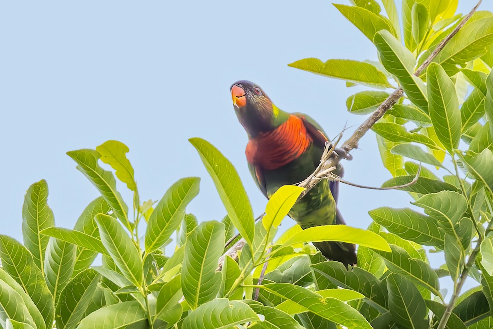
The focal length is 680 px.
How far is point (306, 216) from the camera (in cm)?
118.3
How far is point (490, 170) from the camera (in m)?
0.76
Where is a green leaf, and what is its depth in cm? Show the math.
Location: (227, 187)
Opposite edges: (199, 138), (252, 240)
Apparent size = √((252 - 199)² + (240 - 138)²) = 115 px
Physical size ≈ 11.7 cm
Depth = focal length × physical size / apparent size = 680 × 11.7 / 115 = 69.2 cm
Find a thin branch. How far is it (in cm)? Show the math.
Location: (380, 188)
Opposite edges: (330, 178), (416, 181)
Apparent size = √((416 - 330)² + (181 - 178)²) = 86 px
Physical size ≈ 10.2 cm
Depth = focal length × physical size / apparent size = 680 × 10.2 / 86 = 80.7 cm
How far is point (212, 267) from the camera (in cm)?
68.7
